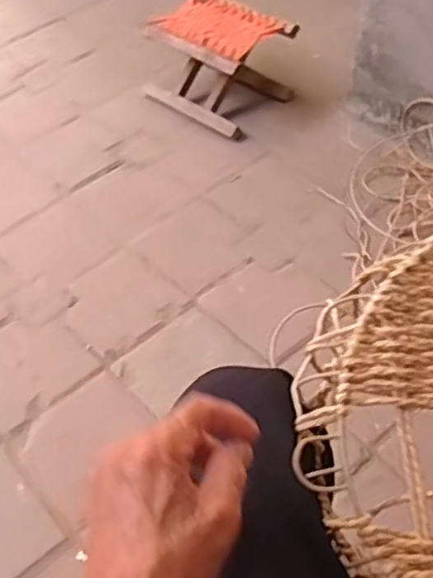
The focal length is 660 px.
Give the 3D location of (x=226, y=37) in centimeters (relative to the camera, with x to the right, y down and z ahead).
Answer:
(2.1, -55.0, 148.4)

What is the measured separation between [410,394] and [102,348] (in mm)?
800

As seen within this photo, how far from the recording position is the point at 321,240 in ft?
4.339

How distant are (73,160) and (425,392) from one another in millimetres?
1238

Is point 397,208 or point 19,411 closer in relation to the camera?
point 19,411

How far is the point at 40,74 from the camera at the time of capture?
5.771ft

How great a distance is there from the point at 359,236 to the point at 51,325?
2.023ft

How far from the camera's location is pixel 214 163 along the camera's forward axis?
148.6 cm

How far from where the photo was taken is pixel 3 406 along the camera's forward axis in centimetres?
105.2

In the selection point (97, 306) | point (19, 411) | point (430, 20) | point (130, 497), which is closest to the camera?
point (130, 497)

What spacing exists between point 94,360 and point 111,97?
787 millimetres

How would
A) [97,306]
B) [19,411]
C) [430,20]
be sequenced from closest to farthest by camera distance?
[19,411] < [97,306] < [430,20]

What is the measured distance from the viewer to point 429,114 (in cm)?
144.6

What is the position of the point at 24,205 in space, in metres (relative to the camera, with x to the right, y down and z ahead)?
(-0.411, -0.176, 1.398)

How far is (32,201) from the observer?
140.6cm

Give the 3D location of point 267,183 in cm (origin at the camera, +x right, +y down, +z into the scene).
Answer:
(10.7, -22.5, 143.3)

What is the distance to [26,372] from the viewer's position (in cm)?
110.1

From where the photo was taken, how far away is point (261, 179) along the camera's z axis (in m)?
1.439

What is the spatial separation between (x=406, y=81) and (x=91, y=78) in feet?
2.541

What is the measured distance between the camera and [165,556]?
0.278m

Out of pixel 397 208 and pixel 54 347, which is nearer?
pixel 54 347

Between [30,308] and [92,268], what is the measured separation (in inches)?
5.67
